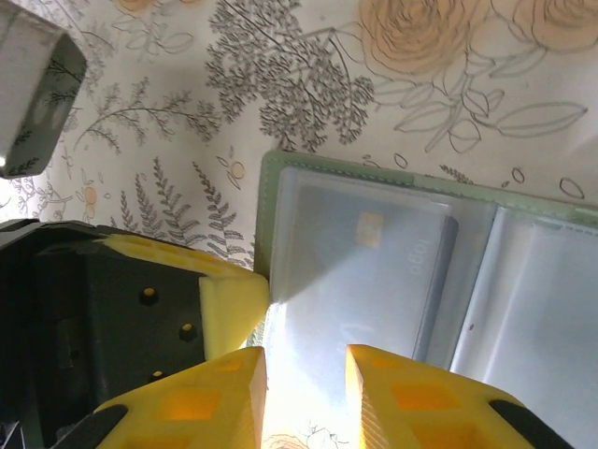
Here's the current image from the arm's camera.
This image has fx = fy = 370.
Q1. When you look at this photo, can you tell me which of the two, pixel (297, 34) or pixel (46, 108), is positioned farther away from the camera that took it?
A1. pixel (297, 34)

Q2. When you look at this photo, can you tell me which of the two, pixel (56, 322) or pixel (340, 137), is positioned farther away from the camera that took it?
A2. pixel (340, 137)

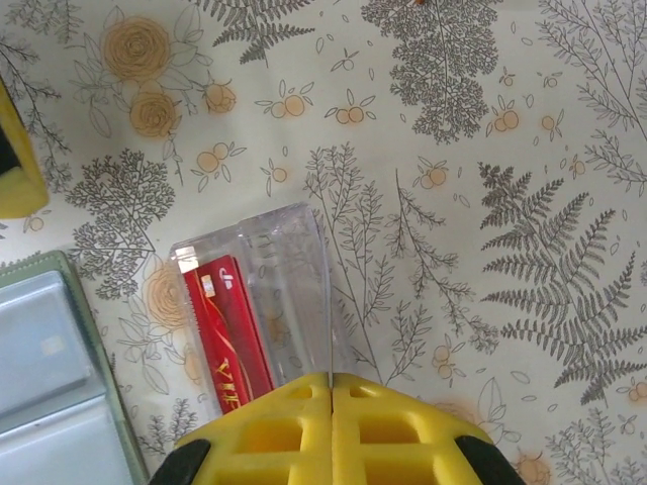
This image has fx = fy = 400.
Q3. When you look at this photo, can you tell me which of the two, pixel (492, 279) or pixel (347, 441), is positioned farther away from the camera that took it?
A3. pixel (492, 279)

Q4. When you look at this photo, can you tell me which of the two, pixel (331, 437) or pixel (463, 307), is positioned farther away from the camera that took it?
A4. pixel (463, 307)

